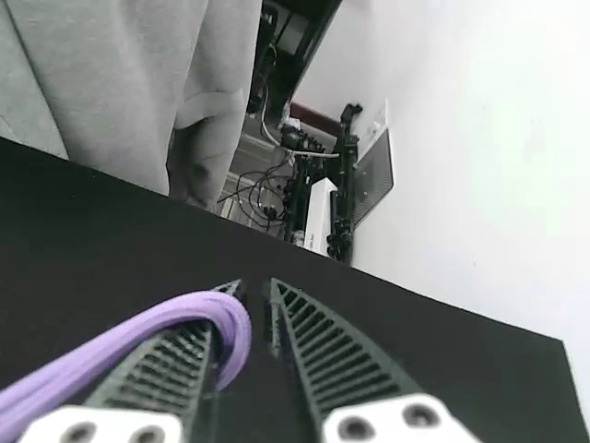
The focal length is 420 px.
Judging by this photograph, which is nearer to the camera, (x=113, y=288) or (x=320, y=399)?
(x=320, y=399)

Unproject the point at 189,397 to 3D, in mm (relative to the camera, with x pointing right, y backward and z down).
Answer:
(-21, -87, 37)

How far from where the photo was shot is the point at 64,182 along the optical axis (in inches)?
15.11

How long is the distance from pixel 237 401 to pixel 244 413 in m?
0.011

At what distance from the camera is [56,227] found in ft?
1.177

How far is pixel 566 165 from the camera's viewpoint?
620 millimetres

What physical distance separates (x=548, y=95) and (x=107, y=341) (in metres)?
0.797

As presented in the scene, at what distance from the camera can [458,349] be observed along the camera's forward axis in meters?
0.446

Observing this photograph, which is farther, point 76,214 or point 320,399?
point 76,214

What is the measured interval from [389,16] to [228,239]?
117.8cm

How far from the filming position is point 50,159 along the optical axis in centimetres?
39.1

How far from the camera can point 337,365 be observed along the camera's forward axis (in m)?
0.098

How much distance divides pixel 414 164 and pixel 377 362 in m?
0.996

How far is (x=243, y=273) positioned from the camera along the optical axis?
40.1 centimetres

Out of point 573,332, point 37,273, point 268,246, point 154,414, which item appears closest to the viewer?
point 154,414

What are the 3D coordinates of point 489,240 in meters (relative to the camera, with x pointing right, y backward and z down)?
(0.343, -0.724, 0.040)

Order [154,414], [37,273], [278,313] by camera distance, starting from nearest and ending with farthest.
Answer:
[154,414] < [278,313] < [37,273]

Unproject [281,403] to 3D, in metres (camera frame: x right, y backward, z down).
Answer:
(-0.007, -0.347, 0.154)

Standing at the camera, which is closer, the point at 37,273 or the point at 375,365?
the point at 375,365

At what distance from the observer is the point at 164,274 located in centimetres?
37.2

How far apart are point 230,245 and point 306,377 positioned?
0.324 meters

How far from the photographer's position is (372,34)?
1.378 meters

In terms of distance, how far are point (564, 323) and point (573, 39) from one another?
458mm
